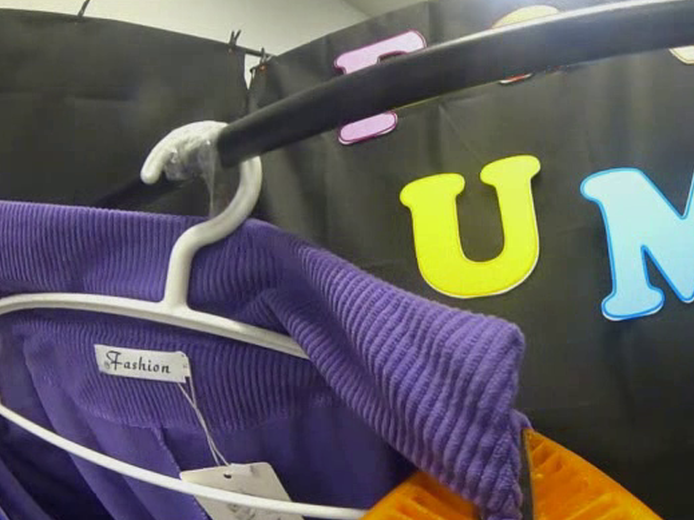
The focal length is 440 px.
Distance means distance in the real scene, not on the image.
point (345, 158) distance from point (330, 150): 6.2 centimeters.
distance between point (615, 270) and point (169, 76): 135.0 centimeters.
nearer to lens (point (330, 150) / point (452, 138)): Point (452, 138).
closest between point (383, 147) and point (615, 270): Point (615, 270).
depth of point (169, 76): 115.4 centimeters.
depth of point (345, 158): 108.0 centimeters.
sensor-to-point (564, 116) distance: 75.4 centimeters.
